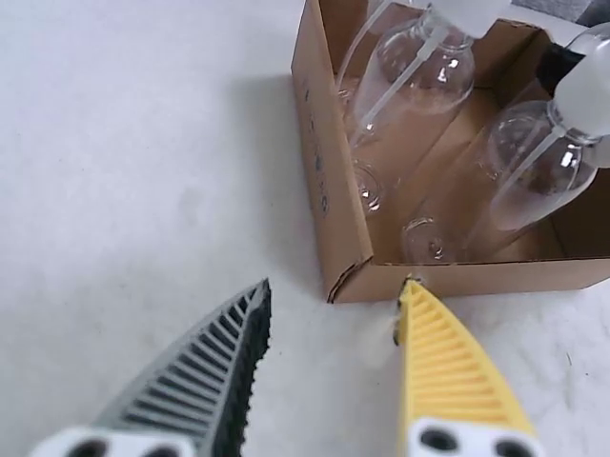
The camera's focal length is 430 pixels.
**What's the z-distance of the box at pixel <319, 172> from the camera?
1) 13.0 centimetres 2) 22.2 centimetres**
2)

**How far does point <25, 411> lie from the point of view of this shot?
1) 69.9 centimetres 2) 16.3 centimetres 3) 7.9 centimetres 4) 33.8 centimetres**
2)

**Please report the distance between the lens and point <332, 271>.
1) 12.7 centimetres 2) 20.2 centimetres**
2)

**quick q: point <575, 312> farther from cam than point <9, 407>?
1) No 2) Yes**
2)

